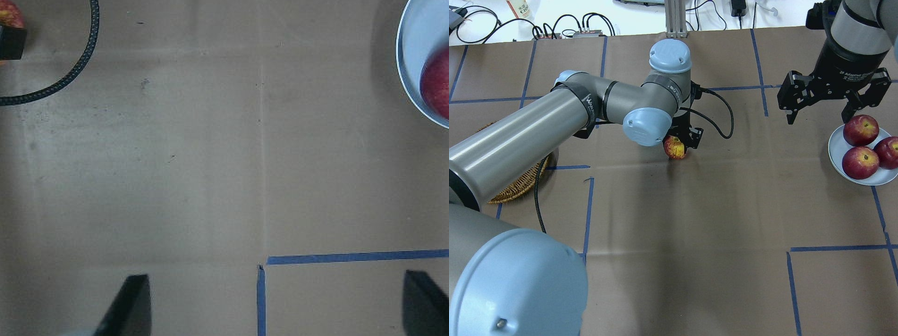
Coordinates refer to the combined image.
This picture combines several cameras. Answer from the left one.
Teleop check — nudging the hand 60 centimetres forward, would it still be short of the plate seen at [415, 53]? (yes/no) No.
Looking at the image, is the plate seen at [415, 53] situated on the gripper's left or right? Right.
